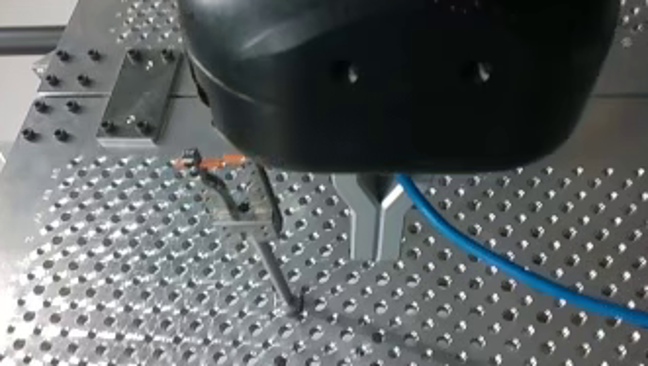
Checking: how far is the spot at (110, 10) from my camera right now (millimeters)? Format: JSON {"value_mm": 580}
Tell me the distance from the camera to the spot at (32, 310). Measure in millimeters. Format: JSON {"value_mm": 412}
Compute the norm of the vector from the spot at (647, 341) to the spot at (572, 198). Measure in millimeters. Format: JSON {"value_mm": 104}
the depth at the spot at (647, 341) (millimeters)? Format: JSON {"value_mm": 345}
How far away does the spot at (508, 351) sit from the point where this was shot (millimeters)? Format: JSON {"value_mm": 352}
